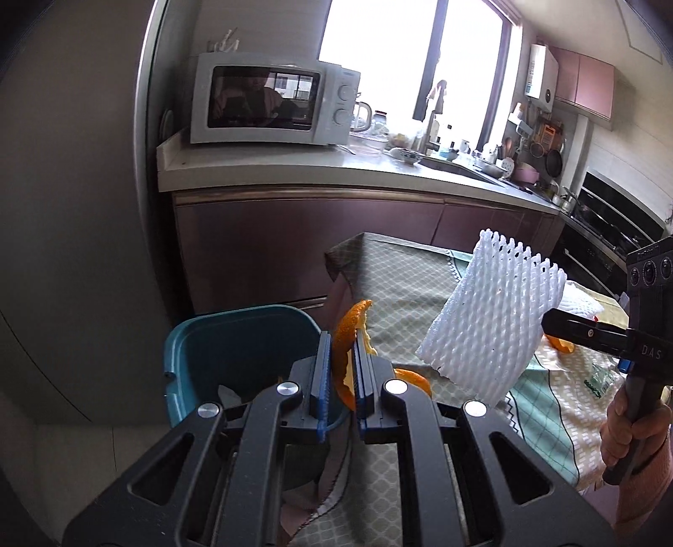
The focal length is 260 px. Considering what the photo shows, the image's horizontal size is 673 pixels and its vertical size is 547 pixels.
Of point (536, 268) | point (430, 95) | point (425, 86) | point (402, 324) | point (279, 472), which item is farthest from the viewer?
point (425, 86)

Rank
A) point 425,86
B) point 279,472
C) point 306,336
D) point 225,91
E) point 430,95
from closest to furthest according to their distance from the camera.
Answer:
point 279,472
point 306,336
point 225,91
point 430,95
point 425,86

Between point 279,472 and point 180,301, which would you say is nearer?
point 279,472

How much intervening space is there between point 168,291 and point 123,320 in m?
0.12

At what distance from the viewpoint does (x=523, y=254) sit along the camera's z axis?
0.529 ft

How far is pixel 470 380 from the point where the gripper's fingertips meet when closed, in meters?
0.10

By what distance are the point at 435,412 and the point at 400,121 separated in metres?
1.26

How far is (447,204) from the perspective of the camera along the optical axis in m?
0.74

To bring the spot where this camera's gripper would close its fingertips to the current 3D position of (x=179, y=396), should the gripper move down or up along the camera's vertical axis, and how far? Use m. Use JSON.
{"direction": "down", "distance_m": 0.097}

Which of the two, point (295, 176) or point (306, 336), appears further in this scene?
point (295, 176)

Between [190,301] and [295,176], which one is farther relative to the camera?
[190,301]

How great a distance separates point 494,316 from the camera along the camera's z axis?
6.15 inches

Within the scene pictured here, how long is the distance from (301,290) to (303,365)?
23.37 inches

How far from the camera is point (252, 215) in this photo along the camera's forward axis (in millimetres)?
502

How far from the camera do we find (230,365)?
1.156 ft

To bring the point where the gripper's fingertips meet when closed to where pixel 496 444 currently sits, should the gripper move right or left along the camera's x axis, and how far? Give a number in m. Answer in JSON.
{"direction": "right", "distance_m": 0.044}

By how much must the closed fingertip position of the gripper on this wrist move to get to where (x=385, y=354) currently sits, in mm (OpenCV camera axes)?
(47, 48, 117)

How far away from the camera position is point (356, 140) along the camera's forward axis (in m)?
0.77

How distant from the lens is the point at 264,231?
1.750 ft

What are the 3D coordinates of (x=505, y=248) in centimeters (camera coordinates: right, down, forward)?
(12.8, -1.8, 16.9)

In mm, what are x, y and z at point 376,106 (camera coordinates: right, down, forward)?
(187, -835, 1110)

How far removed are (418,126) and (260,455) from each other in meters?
1.34

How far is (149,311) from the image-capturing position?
40.7cm

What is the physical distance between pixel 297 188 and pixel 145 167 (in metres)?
0.31

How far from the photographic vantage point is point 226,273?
0.55 metres

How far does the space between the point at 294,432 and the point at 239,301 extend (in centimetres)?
60.1

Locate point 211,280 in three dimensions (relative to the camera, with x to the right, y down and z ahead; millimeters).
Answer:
(-294, 20, 546)
